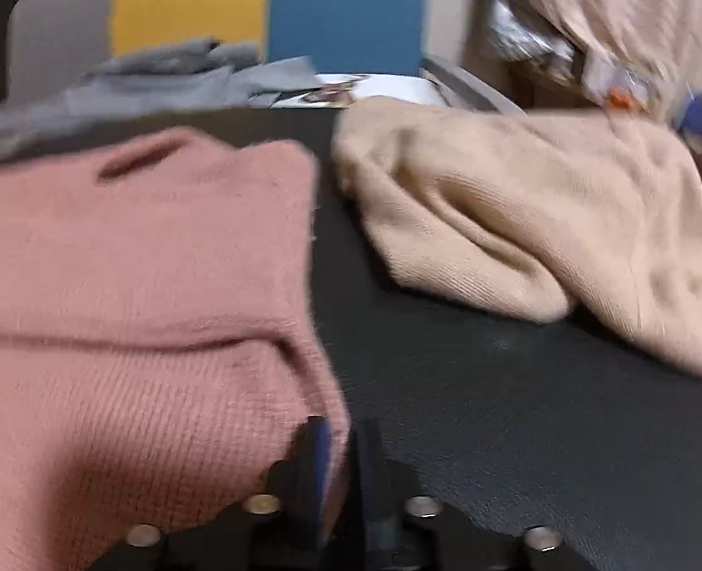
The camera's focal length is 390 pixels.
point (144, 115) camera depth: 369 mm
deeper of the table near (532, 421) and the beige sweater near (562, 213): the beige sweater
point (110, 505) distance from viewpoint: 89 mm
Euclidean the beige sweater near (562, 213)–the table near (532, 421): 121 mm
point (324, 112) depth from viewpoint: 382 mm
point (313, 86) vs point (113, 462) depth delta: 561 mm
